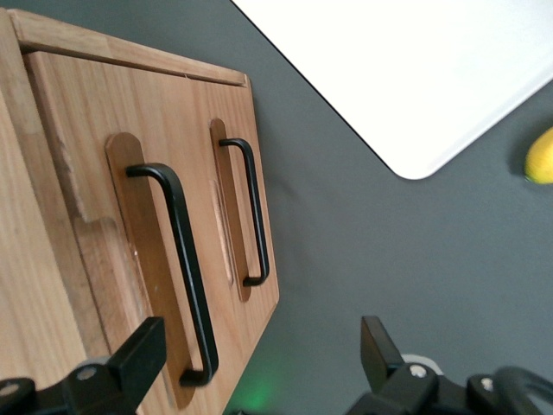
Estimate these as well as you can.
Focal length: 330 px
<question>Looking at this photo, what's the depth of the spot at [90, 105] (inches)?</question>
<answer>7.4</answer>
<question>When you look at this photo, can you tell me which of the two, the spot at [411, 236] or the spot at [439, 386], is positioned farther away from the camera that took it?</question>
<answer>spot at [411, 236]</answer>
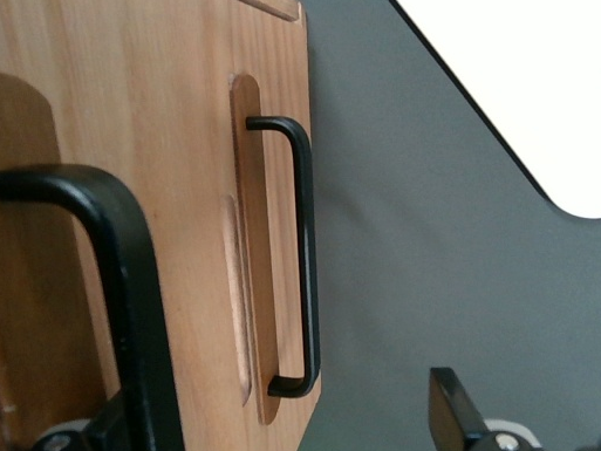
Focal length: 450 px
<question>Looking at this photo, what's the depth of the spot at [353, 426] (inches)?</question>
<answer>17.3</answer>
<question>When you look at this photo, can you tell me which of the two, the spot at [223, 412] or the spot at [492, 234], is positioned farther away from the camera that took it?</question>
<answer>spot at [492, 234]</answer>
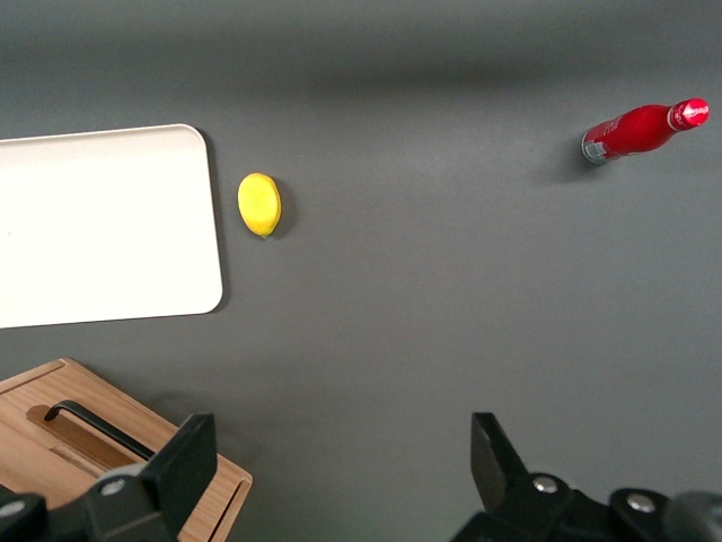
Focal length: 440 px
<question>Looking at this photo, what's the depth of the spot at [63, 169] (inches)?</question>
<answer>24.5</answer>
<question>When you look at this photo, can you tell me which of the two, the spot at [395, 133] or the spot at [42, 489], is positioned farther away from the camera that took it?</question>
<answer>spot at [395, 133]</answer>
